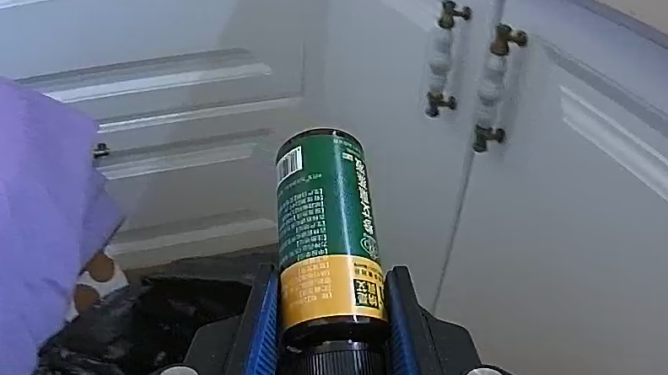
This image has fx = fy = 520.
Q: What's the grasp width for the green can at pixel (325, 221)? Reply in plain English.
A: A grasp on the green can at pixel (325, 221) requires a jaw opening of about 0.022 metres.
